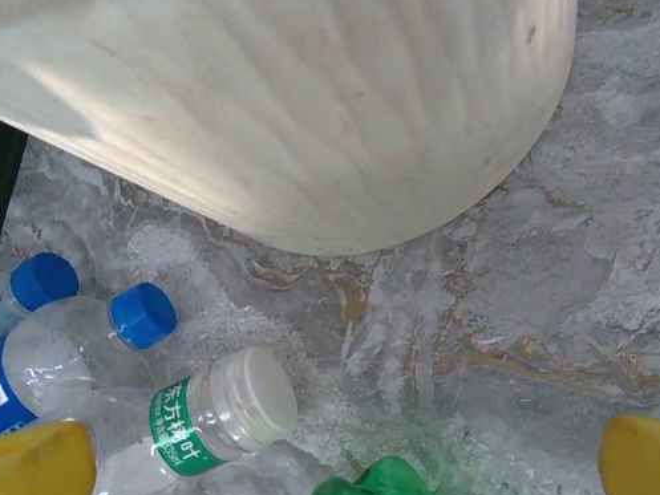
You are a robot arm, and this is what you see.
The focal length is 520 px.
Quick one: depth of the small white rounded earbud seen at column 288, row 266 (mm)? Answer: I can't spot any small white rounded earbud.
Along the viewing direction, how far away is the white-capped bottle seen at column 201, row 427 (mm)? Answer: 203 mm
